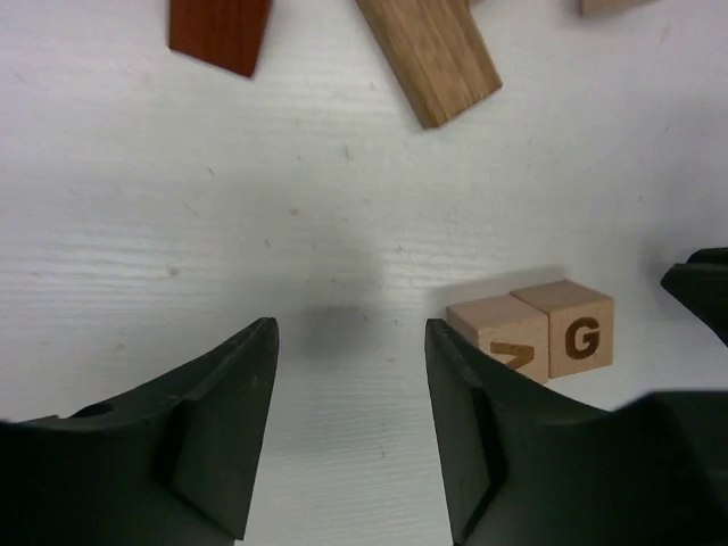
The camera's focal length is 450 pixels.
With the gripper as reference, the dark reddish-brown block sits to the left.
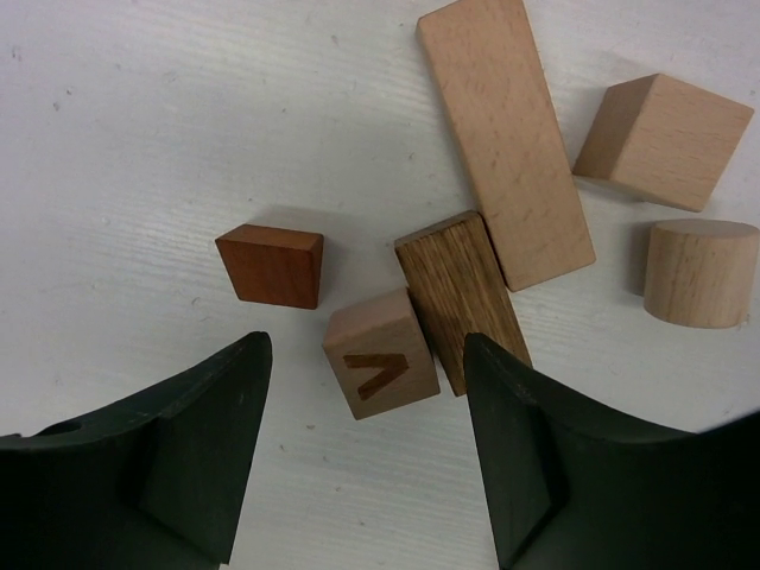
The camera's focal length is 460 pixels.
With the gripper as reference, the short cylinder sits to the right.
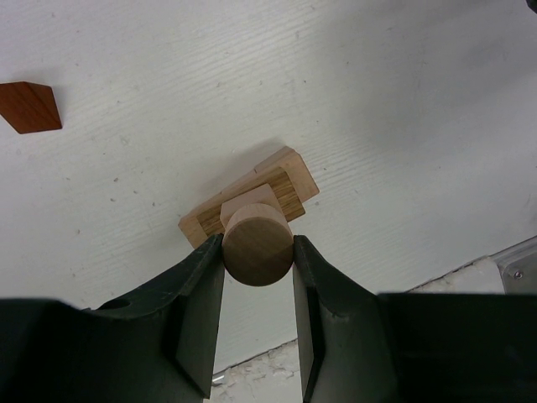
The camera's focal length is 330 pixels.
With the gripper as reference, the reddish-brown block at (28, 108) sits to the left.
